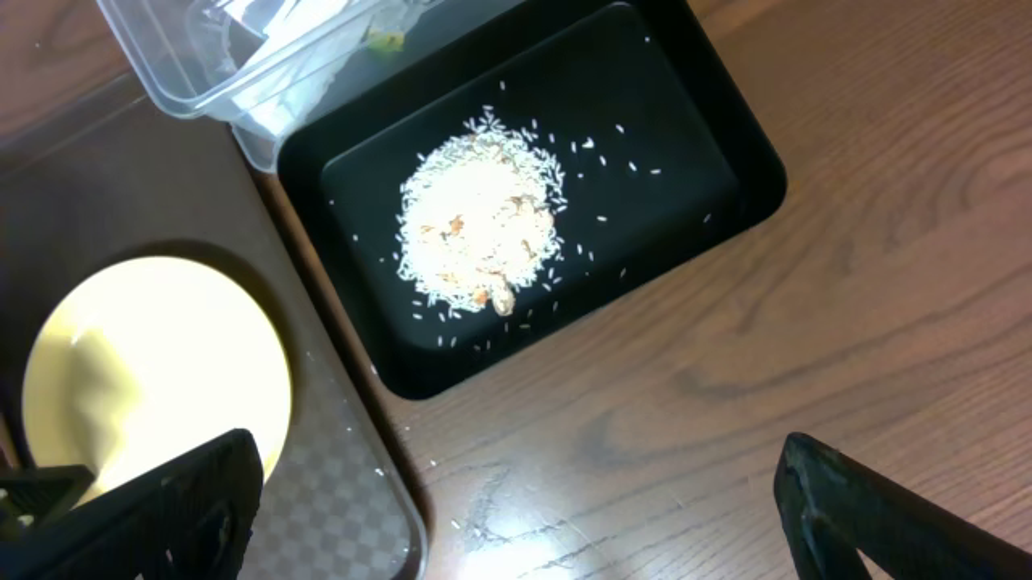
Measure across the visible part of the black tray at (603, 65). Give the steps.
True span ≈ 27.8 cm
Edges: (331, 277), (722, 69)
Span in pixels = √((722 − 331)² + (277 − 69)²) = 443 px
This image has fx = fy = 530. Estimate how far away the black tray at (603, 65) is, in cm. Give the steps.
Depth = focal length × true span ÷ span in pixels = 530 × 27.8 ÷ 443 = 33.3 cm
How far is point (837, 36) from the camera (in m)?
0.342
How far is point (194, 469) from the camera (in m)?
0.080
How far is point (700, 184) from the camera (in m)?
0.343
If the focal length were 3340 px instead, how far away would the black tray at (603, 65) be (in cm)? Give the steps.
Depth = focal length × true span ÷ span in pixels = 3340 × 27.8 ÷ 443 = 209.6 cm
